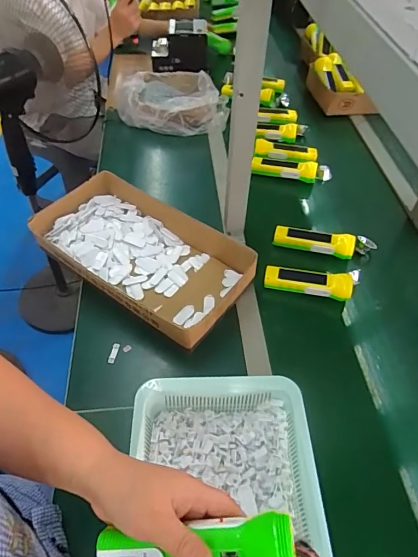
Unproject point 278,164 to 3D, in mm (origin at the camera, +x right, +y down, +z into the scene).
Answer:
(185, -303, 1066)

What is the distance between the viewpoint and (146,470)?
35.0 cm

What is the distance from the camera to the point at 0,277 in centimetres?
189.3

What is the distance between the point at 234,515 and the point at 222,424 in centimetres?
24.9

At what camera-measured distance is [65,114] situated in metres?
1.551

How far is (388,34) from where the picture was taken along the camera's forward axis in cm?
27.6

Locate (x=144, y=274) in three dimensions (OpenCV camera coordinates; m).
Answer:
(-0.132, -0.008, 0.821)

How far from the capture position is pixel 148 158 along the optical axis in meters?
1.207

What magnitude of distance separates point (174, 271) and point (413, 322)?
0.670m

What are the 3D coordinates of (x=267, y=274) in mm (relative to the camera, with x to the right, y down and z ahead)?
(116, -7, 795)

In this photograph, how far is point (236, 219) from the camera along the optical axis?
0.915 m

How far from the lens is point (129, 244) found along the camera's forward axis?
86.1cm

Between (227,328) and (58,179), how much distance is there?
142.5cm

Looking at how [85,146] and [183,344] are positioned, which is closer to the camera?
[183,344]

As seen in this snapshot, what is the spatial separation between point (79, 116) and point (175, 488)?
1.552 meters

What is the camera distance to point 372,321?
3.925 feet

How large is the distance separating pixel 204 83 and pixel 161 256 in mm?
763

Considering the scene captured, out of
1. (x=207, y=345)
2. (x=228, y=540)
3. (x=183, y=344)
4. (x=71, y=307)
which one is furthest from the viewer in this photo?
(x=71, y=307)

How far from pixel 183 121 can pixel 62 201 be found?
0.478 metres

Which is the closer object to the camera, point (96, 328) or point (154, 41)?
point (96, 328)

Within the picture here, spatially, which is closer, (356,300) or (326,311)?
(326,311)

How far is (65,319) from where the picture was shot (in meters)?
1.646

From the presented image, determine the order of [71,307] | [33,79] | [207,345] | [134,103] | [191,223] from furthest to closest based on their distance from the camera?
[71,307] > [134,103] > [33,79] > [191,223] > [207,345]
